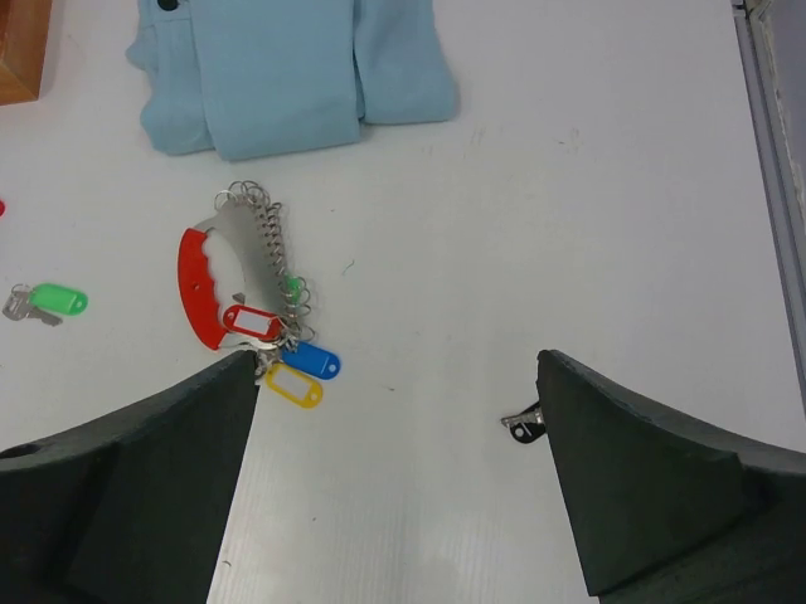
Would you be wrong to say the red handle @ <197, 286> is in neither the centre nor the left of the picture?
1) yes
2) no
1
Moving sideways, through which edge could the green-tagged key @ <48, 296> leave the frame after the shorter trip: left or right?
1) right
2) left
2
With x increasing to the right across the image, is the x-coordinate of the blue tag @ <309, 359> greater than that of the green-tagged key @ <48, 296>?
1) yes
2) no
1
If the gripper needs to reach the red handle, does it go left or right from the camera's viewpoint?
1) right
2) left
2
If the blue tag @ <309, 359> were pushed farther away from the gripper in the camera view, which side of the gripper would it end up on, right or left?
1) left
2) right
1
